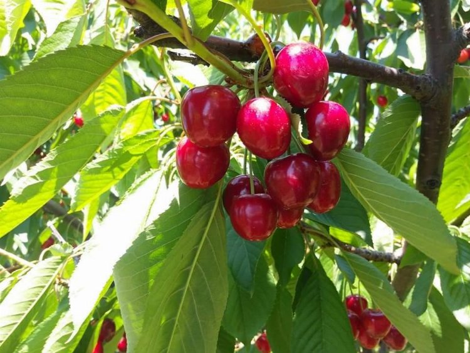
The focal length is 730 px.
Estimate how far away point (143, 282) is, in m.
0.309
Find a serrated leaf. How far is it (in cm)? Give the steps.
Location: (399, 207)
Endpoints: (340, 153), (457, 268)
Span in the image = √((457 - 340)² + (268 - 153)²) = 164 px
True span ≈ 6.9 cm
Depth = focal length · true span / span in the image = 730 · 6.9 / 164 = 30.7 cm
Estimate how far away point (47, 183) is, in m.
0.363
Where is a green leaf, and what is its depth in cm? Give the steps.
Location: (113, 243)
Endpoints: (74, 333), (158, 173)
Span in the image = √((158 - 74)² + (333 - 173)²) = 181 px
True span ≈ 7.9 cm
Depth = focal length · true span / span in the image = 730 · 7.9 / 181 = 31.9 cm
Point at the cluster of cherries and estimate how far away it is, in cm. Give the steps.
Location: (266, 143)
Endpoints: (225, 207), (326, 61)
Span in the image = √((326 - 225)² + (207 - 61)²) = 178 px
True span ≈ 7.4 cm
Depth = focal length · true span / span in the image = 730 · 7.4 / 178 = 30.3 cm
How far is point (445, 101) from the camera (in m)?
0.400
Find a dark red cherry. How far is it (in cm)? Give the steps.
Location: (301, 74)
Endpoints: (299, 42), (303, 107)
Span in the image = √((303 - 299)² + (107 - 42)²) = 65 px
True span ≈ 2.7 cm
Depth = focal length · true span / span in the image = 730 · 2.7 / 65 = 30.3 cm
